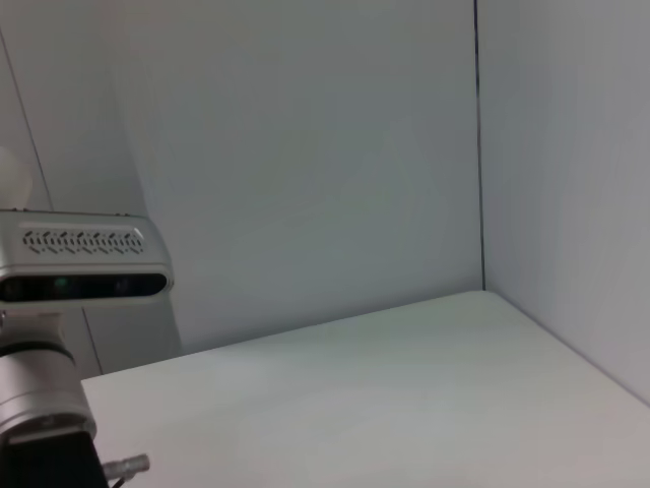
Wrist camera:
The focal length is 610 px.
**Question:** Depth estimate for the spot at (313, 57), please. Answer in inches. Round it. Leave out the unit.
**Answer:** 25

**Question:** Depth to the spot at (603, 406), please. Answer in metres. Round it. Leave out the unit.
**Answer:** 0.53

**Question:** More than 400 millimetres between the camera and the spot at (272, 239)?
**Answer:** yes

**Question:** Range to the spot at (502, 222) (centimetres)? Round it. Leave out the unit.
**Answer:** 72

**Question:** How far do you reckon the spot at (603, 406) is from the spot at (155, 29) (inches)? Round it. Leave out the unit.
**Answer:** 21

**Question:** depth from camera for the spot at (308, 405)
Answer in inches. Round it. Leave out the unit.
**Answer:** 23

